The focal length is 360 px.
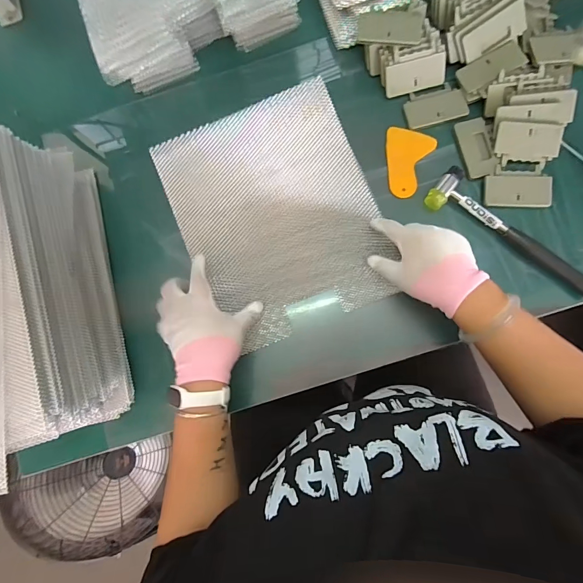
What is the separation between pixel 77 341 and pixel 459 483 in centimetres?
41.7

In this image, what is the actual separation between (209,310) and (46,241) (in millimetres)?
205

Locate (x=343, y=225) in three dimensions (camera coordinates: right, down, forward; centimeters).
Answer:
(7.5, -9.4, 51.2)

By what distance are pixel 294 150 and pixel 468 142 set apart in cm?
24.8

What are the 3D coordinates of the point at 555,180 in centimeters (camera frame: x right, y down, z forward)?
(50.6, -21.2, 67.8)

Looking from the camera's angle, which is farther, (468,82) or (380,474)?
(468,82)

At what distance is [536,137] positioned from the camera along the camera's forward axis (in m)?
0.484

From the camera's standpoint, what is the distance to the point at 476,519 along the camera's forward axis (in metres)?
0.234

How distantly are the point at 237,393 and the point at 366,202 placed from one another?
34.7 centimetres

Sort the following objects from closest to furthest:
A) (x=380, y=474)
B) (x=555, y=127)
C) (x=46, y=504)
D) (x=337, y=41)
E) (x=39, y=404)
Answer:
(x=380, y=474) → (x=39, y=404) → (x=555, y=127) → (x=337, y=41) → (x=46, y=504)

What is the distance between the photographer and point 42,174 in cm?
46.7

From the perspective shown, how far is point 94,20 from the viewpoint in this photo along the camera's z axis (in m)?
0.479

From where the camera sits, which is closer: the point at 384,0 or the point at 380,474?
the point at 380,474

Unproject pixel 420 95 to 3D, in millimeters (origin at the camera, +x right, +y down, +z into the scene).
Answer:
(189, -286, 528)

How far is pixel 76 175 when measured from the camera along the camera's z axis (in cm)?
52.2

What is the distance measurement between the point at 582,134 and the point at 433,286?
0.468 metres

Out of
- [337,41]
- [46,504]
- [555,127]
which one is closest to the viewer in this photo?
[555,127]

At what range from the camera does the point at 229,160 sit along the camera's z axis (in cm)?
53.9

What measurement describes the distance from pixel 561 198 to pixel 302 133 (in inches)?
20.68

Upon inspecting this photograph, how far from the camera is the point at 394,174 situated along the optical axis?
1.685ft

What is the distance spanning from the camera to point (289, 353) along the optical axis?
57.9 cm

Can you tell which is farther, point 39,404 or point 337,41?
point 337,41

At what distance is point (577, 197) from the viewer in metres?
0.640
